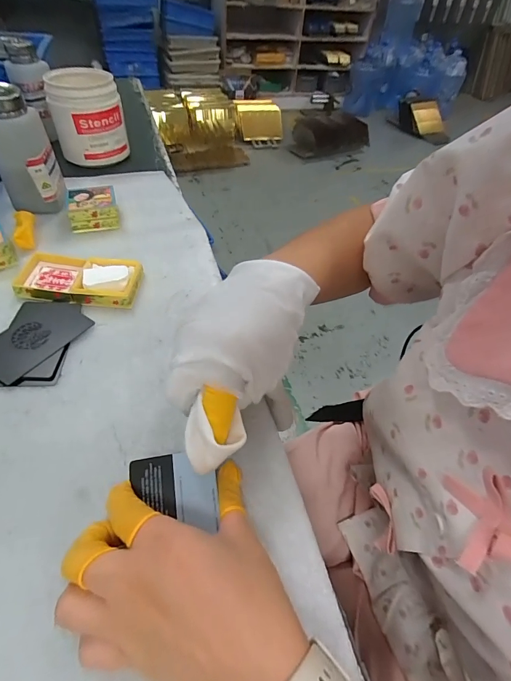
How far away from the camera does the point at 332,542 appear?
0.405 metres

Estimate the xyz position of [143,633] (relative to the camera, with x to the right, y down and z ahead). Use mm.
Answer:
(-51, 134, 169)

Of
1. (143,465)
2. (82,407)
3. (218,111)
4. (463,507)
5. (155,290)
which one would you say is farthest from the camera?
(218,111)

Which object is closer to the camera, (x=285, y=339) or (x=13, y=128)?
(x=285, y=339)

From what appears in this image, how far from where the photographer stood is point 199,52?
232.5 centimetres

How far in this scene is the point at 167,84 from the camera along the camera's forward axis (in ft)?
7.595

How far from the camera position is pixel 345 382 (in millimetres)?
1290

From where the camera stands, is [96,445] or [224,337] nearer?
[224,337]

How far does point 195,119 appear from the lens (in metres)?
2.306

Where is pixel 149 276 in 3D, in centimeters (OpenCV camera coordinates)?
(-10.9, -6.6, 38.1)

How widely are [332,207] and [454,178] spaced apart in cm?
196.9

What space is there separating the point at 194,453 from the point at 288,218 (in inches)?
71.78

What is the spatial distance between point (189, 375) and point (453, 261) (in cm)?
18.3

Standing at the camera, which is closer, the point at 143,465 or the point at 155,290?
the point at 143,465

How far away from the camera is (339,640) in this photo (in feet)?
0.663

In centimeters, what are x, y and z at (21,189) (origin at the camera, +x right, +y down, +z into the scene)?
(-26.7, -17.3, 42.2)

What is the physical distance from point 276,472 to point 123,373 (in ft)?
0.486

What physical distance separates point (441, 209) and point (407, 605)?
1.122 feet

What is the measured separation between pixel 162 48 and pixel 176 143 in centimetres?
61.5

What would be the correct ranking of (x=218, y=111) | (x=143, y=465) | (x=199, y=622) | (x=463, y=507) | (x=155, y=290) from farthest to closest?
(x=218, y=111)
(x=155, y=290)
(x=143, y=465)
(x=463, y=507)
(x=199, y=622)

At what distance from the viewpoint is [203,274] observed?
0.396 meters

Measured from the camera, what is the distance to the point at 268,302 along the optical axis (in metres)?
0.246

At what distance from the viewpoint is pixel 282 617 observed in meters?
0.171
